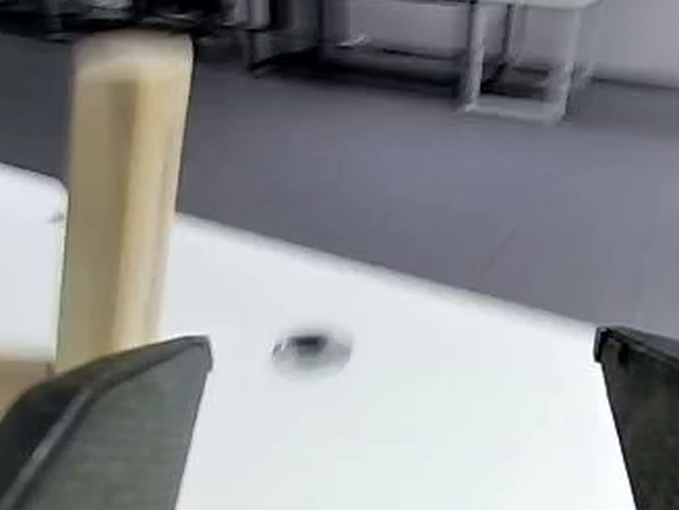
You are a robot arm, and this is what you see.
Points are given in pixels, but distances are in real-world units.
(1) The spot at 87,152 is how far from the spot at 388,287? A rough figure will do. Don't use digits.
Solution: three hundred fifty-one millimetres
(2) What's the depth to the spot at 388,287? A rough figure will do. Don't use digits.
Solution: four hundred eighty-nine millimetres
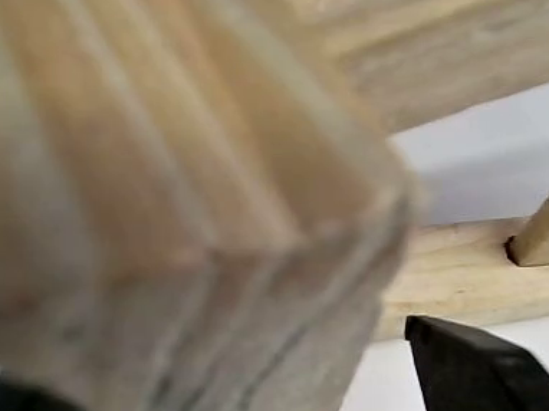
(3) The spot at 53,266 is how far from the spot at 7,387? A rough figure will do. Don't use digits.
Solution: twenty-nine millimetres
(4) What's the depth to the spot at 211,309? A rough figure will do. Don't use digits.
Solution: fifty-six millimetres
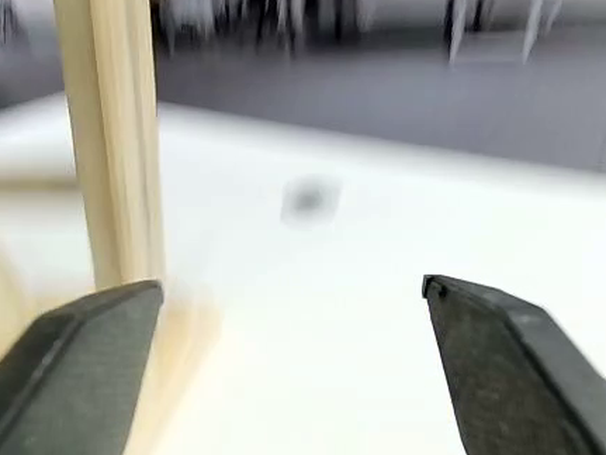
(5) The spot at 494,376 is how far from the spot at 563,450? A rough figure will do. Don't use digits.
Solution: sixteen millimetres
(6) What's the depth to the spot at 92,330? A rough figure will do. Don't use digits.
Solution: seventy-one millimetres
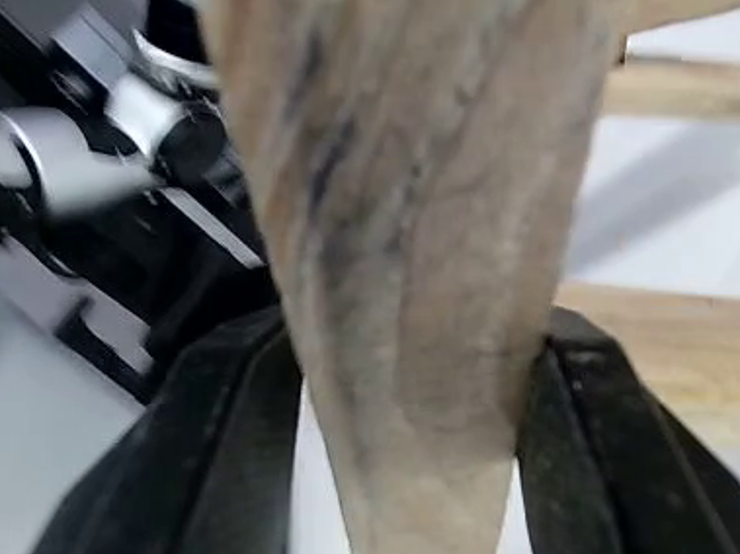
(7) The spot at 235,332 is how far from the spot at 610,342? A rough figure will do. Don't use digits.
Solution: forty-nine millimetres
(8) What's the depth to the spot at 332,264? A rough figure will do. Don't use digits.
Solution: sixty-five millimetres
